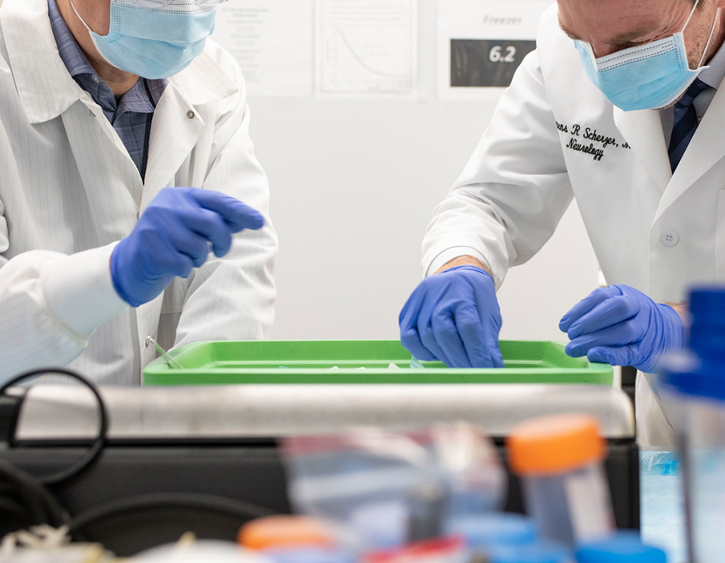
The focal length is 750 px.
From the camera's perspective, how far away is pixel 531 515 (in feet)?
1.36

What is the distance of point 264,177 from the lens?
1490mm

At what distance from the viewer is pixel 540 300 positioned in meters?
2.15

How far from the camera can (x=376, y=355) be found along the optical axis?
109cm

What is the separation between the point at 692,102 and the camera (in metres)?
1.29

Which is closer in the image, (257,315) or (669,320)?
(669,320)

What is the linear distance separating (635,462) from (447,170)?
166cm

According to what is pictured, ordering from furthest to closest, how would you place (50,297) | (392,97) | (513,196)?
(392,97)
(513,196)
(50,297)

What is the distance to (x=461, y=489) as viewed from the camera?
38cm

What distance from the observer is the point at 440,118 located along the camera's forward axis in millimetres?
2094

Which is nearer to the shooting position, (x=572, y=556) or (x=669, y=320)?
(x=572, y=556)

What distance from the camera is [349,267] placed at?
2.11m

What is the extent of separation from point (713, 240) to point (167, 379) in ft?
3.07

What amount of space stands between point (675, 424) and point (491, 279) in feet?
2.61

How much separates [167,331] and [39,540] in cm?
96

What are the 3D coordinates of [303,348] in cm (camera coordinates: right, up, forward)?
(-8, -9, 104)

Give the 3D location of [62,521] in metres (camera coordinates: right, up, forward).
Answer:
(-0.19, -0.15, 0.49)

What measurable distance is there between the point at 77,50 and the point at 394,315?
44.6 inches

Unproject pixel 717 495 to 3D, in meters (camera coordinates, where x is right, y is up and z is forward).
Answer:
(0.18, -0.11, 0.38)

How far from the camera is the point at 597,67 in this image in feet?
3.75

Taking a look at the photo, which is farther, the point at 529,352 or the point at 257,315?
the point at 257,315

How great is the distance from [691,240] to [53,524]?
1.10 m

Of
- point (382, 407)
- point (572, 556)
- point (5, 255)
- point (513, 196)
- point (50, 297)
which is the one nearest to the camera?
point (572, 556)
